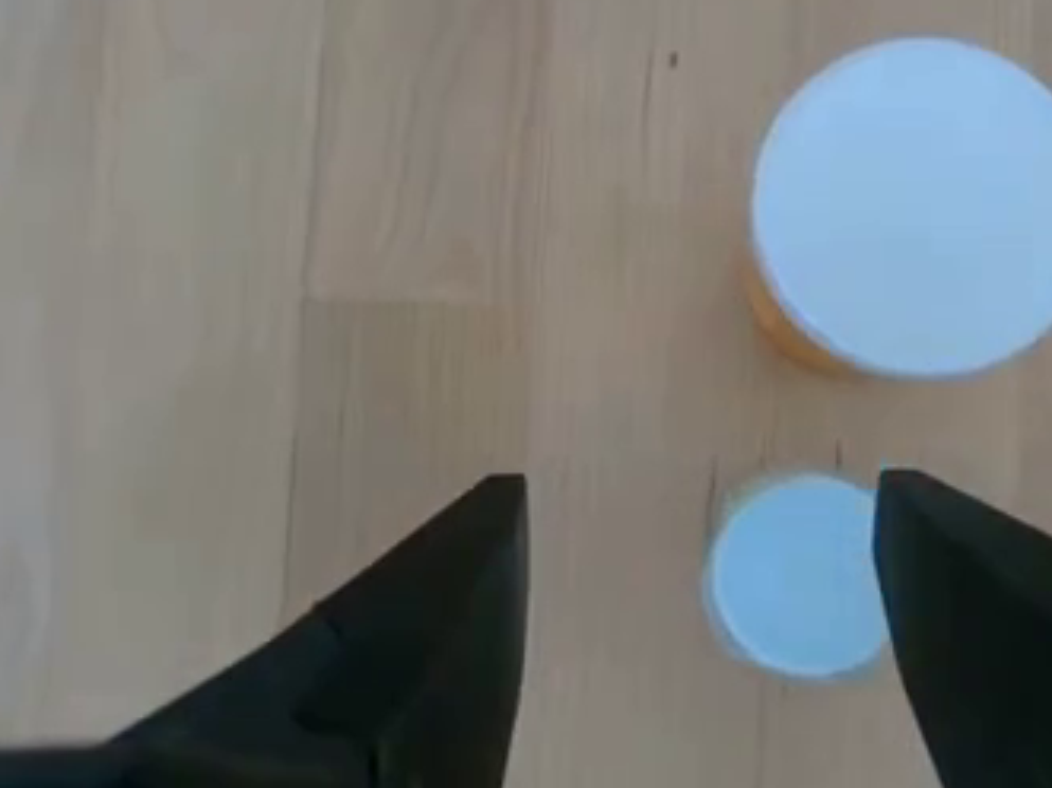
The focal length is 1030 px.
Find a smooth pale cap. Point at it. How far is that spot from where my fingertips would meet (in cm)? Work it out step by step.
Where the fingertips would meet: at (726, 519), depth ≈ 10.9 cm
Smooth pale cap: at (926, 189), depth ≈ 13.2 cm
Forward = object depth − fingertip depth = 13.2 − 10.9 = 2.3 cm
Right of the fingertips ≈ 2.8 cm
Down from the fingertips ≈ -3.8 cm
Distance = √(forward² + right² + down²) = √(2.3² + 2.8² + (-3.8)²) = 5.3 cm
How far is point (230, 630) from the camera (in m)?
0.203
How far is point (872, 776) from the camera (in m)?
0.190
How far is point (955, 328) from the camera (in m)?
0.130
